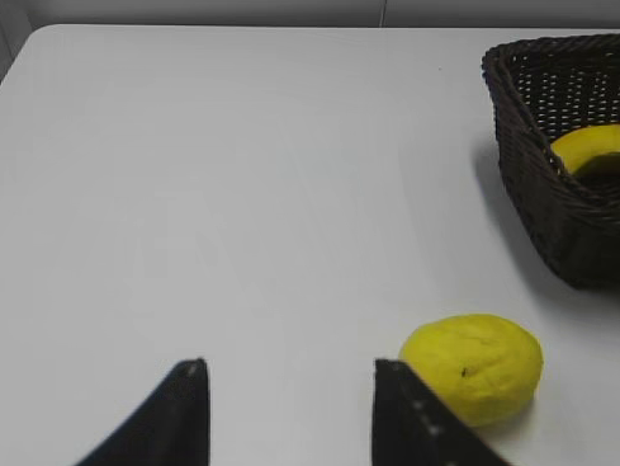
<question>What's the z-distance of the spot at pixel (582, 155) from the camera, in cm? Leave out the unit.</question>
<answer>51.3</answer>
<question>How far into the scene is the basket seen at (568, 207), counting from the camera, in cm? Leave out the unit.</question>
<answer>40.1</answer>
<question>depth from camera for the lemon seen at (473, 367)
I need it in cm. Leave out the unit.</question>
<answer>36.3</answer>
<question>If you measured straight from the lemon seen at (473, 367) to the basket seen at (568, 207) with a ruler, what would you get, in cm? Leave out the unit.</question>
<answer>12.2</answer>
<question>Judging from the image, how far is the spot at pixel (582, 155) from the spot at pixel (360, 307), in cm? Leave out the unit.</question>
<answer>22.3</answer>
<question>The spot at pixel (360, 307) closer than 20 cm to the lens? Return a boolean.</question>
<answer>False</answer>
